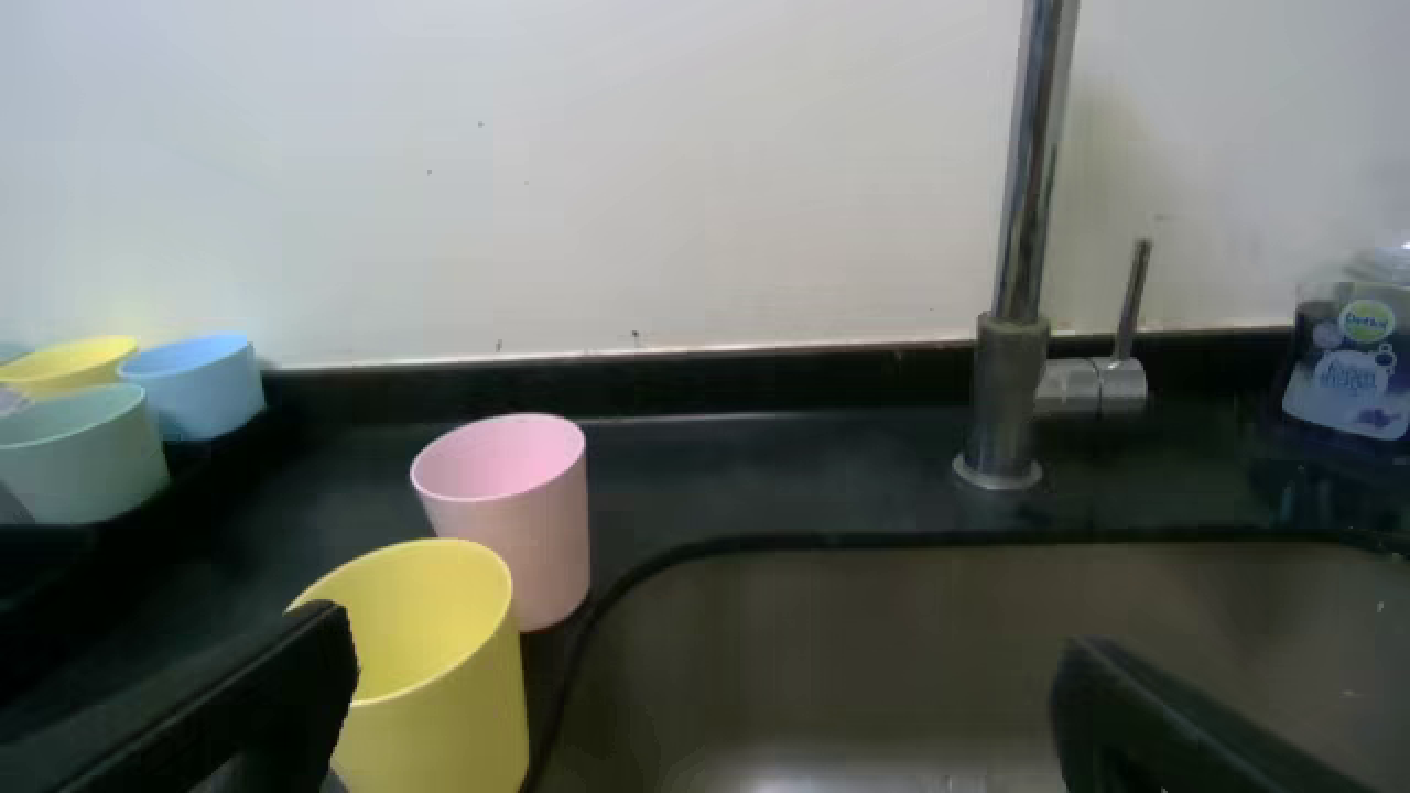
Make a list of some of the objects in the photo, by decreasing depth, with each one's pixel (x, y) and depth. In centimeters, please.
yellow cup: [51, 371], 48.2 cm
light blue cup: [201, 388], 46.0 cm
dish soap bottle: [1347, 373], 40.6 cm
metal faucet: [1014, 382], 39.6 cm
light green cup: [93, 454], 38.5 cm
pink cup: [516, 485], 35.4 cm
black tray: [60, 584], 35.1 cm
stainless steel sink: [891, 670], 33.8 cm
yellow cup: [439, 699], 20.5 cm

